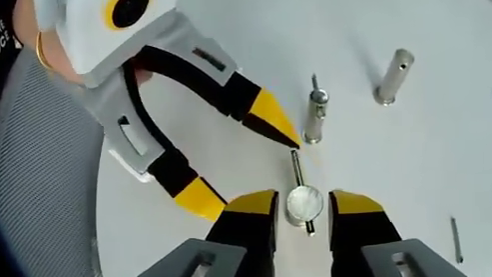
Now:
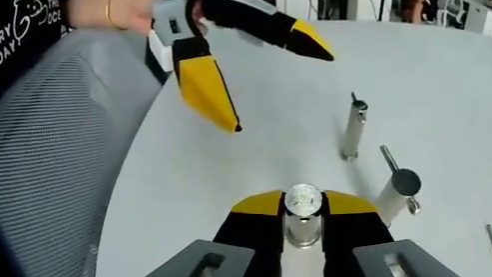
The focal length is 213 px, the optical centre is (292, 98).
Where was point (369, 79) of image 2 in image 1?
[343, 41]
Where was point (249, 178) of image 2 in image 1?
[214, 166]
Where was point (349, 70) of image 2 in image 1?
[321, 29]
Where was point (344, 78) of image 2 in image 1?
[315, 40]
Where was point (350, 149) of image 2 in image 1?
[313, 136]
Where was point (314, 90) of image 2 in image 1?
[280, 57]
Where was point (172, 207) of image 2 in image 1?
[149, 201]
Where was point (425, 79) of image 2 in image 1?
[406, 42]
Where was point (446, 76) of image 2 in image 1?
[430, 39]
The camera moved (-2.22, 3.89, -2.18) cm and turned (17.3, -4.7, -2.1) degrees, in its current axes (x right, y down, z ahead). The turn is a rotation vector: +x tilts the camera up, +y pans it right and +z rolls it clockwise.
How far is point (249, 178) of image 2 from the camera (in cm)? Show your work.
Match in image 1: (214, 166)
Lens distortion: too large to triangulate
Depth by eye ≈ 17.8 cm
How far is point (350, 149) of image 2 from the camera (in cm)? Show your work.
Match in image 1: (313, 136)
Lens distortion: small
Without the rotation = (313, 136) rotated by (-17.3, 4.7, 2.1) degrees = (331, 211)
Shift in y = 211 − 149 = 62 px
Pixels from centre = 211 − 98 = 113 px
Depth = (focal length × move down − pixels from centre × move ahead) / shift = (213 × 3.89 − 113 × (-2.18)) / 62 = (828.57 − (-246.34)) / 62 = 1074.91 / 62 = 17.3 cm
